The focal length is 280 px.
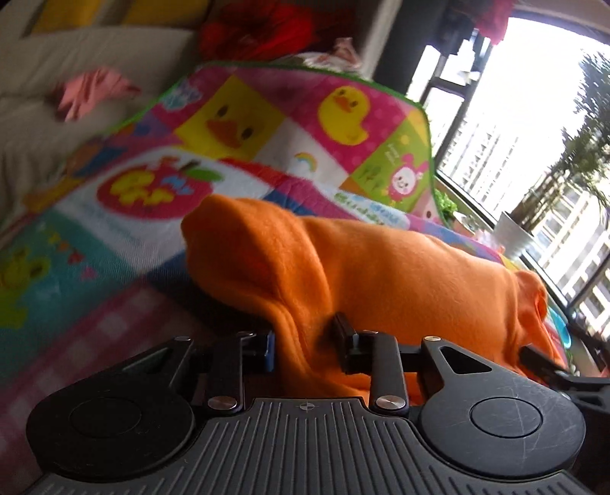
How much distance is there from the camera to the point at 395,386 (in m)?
0.070

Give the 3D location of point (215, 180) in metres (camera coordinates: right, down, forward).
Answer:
(-0.102, -0.081, 0.305)

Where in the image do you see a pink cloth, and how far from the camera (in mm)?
(92, 91), 559 mm

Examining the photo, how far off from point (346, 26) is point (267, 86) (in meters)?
0.579

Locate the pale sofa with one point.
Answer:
(57, 69)

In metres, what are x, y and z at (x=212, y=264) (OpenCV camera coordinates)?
(-0.050, 0.007, 0.148)

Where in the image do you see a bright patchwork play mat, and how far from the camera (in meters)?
[236,126], 0.576 meters

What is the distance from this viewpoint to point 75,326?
0.125 metres

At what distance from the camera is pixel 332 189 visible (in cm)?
37.5

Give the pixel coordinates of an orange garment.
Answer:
[381, 259]

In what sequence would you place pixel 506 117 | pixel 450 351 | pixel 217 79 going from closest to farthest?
pixel 450 351
pixel 217 79
pixel 506 117

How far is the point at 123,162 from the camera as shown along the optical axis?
30.4cm

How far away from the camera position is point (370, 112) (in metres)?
0.542

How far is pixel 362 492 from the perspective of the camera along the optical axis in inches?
1.41

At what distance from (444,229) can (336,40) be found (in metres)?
0.762

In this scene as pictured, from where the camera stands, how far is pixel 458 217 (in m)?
2.016

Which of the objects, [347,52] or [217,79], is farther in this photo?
[347,52]

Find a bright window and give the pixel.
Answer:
(534, 114)

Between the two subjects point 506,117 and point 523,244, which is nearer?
point 523,244

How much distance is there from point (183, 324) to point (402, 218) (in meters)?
0.327

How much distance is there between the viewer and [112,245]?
0.186 metres

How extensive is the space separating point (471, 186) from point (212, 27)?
2.493 metres
